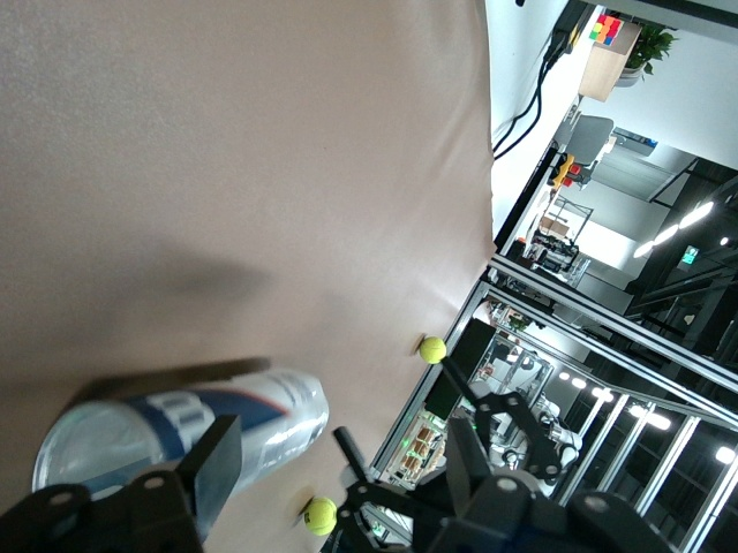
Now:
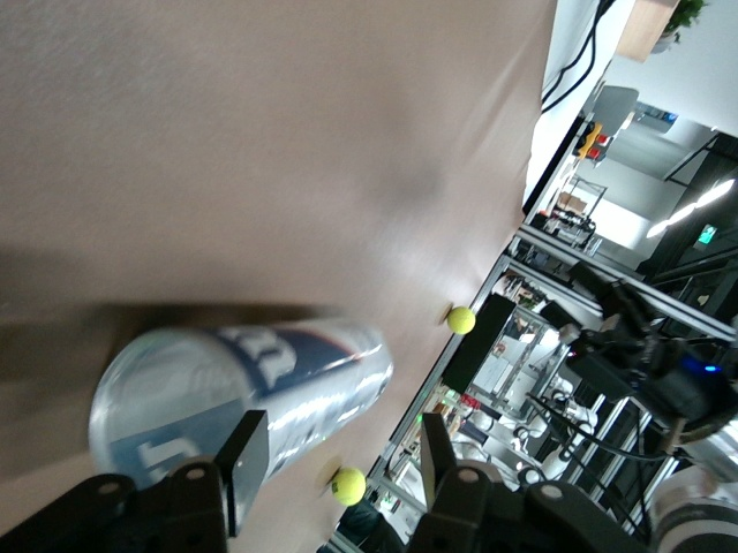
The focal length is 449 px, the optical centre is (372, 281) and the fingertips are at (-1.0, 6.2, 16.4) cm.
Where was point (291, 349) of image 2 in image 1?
[210, 412]
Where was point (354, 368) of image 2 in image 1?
[280, 420]
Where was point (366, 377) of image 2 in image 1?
[294, 426]
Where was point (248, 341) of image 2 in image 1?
[172, 407]
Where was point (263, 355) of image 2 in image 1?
[185, 421]
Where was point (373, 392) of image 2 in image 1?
[303, 438]
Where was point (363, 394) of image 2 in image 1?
[294, 440]
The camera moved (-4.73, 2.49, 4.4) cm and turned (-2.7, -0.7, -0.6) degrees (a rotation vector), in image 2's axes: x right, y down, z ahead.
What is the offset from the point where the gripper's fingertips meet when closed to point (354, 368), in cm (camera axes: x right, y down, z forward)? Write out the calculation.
In image 1: (280, 420)
Lens distortion: small
With the camera's turn undone = (280, 420) rotated by (2.7, 0.7, 0.6) degrees = (286, 396)
Parallax in x = 286 − 354 = -68 px
Pixels from centre = 286 − 372 = -86 px
Depth = (focal length × move right − pixels from centre × move ahead) ÷ parallax = (449 × (-4.73) − (-86) × 4.4) ÷ (-68) = (-2123.77 − (-378.4)) ÷ (-68) = -1745.37 ÷ (-68) = 25.7 cm
Right of the camera = (x − centre x) × depth ÷ focal length = (354 − 372) × 25.7 ÷ 449 = -1.0 cm
Down from the camera = (y − centre y) × depth ÷ focal length = (368 − 281) × 25.7 ÷ 449 = 5.0 cm
Offset = (right, down, depth) − fingertips = (-1.0, 5.0, 25.7) − (-1.0, 6.2, 16.4) = (0.0, -1.2, 9.3) cm
Would closing now pinch that exact spot? no
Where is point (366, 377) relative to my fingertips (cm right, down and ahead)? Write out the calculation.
In image 1: (294, 426)
Lens distortion: small
With the camera's turn undone = (294, 426) rotated by (2.7, 0.7, 0.6) degrees = (299, 402)
Parallax in x = 299 − 366 = -67 px
Pixels from centre = 299 − 372 = -73 px
Depth = (focal length × move right − pixels from centre × move ahead) ÷ parallax = (449 × (-4.73) − (-73) × 4.4) ÷ (-67) = (-2123.77 − (-321.2)) ÷ (-67) = -1802.57 ÷ (-67) = 26.9 cm
Right of the camera = (x − centre x) × depth ÷ focal length = (366 − 372) × 26.9 ÷ 449 = -0.4 cm
Down from the camera = (y − centre y) × depth ÷ focal length = (377 − 281) × 26.9 ÷ 449 = 5.8 cm
Offset = (right, down, depth) − fingertips = (-0.4, 5.8, 26.9) − (-1.0, 6.2, 16.4) = (0.6, -0.4, 10.5) cm
Would closing now pinch that exact spot? no
